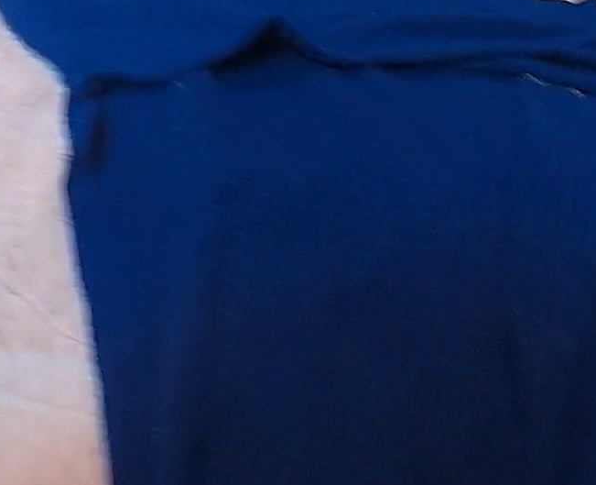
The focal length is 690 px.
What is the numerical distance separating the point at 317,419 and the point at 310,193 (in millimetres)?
100

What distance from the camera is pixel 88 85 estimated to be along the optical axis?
0.291 m

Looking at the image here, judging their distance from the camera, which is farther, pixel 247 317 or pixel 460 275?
pixel 460 275

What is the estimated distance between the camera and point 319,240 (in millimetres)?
231

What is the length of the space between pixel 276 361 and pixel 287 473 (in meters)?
0.035

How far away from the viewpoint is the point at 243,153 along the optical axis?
265mm

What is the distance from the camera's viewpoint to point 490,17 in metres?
0.401

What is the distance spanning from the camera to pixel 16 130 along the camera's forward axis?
27.6 centimetres

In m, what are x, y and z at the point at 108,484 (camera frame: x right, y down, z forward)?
(-0.047, 0.059, 0.156)

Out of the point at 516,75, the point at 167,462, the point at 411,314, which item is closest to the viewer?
the point at 167,462

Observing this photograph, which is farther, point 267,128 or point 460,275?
point 267,128

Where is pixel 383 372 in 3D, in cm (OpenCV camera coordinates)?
(2.4, 3.6, 18.9)

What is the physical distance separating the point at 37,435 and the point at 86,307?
0.048 m

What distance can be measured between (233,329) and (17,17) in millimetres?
259

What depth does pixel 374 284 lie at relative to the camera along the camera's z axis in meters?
0.217

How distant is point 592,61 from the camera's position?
40.9 centimetres

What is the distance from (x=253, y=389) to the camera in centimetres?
17.9

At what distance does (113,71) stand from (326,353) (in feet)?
0.596

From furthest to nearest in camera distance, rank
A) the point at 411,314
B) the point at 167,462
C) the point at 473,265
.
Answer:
the point at 473,265 > the point at 411,314 > the point at 167,462

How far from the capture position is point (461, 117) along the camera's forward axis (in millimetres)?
326

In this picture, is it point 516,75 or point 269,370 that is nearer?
point 269,370

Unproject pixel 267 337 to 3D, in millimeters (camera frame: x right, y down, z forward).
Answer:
(-9, 27, 193)

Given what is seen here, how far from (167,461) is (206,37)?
22.5 centimetres
